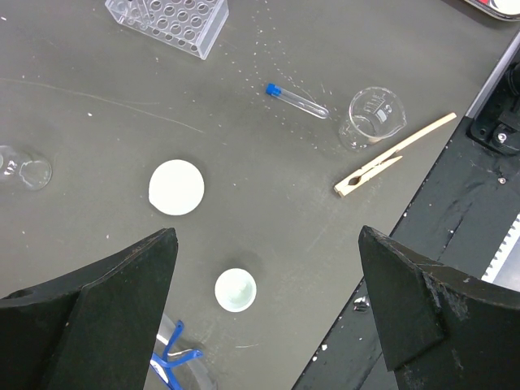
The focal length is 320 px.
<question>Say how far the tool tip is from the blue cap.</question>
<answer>294 millimeters</answer>
